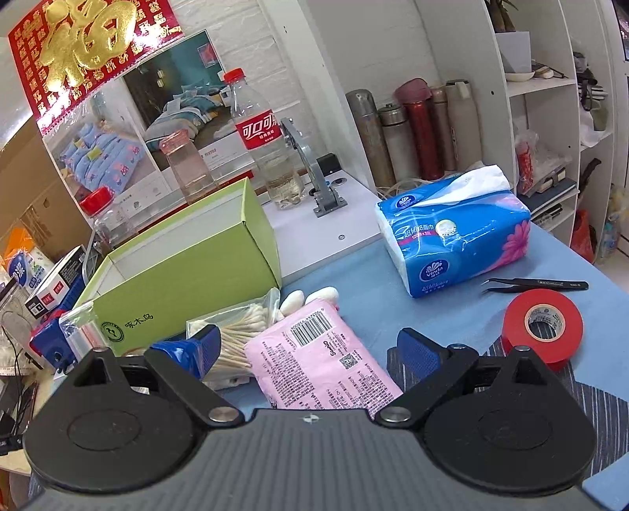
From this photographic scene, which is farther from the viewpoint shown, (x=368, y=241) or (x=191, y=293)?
(x=368, y=241)

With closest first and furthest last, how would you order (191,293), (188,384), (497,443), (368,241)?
1. (497,443)
2. (188,384)
3. (191,293)
4. (368,241)

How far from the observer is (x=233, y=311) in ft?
0.81

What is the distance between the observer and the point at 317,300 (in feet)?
0.69

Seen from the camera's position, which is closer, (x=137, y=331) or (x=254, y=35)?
(x=137, y=331)

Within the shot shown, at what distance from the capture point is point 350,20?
17.76 inches

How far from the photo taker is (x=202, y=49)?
0.42 meters

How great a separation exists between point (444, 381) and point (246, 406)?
8.24 inches

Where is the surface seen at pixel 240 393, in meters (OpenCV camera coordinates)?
(-0.064, 0.123, 0.241)

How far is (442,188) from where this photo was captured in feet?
0.85

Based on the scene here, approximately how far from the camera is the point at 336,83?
1.112 feet

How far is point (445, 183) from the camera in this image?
26.8 cm

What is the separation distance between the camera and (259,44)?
44.4cm

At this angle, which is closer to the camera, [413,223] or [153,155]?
[413,223]

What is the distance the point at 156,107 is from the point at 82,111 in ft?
0.55

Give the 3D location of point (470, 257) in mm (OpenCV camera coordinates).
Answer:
(134, 0, 220)

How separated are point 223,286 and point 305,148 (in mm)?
212

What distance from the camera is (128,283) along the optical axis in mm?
271

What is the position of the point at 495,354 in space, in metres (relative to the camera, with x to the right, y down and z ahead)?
(0.140, 0.073, 0.181)

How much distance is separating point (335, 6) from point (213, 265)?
0.56 meters

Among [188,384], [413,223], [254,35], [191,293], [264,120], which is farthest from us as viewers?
[254,35]

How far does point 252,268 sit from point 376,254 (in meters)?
0.14

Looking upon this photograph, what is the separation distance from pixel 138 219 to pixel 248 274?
0.34 metres
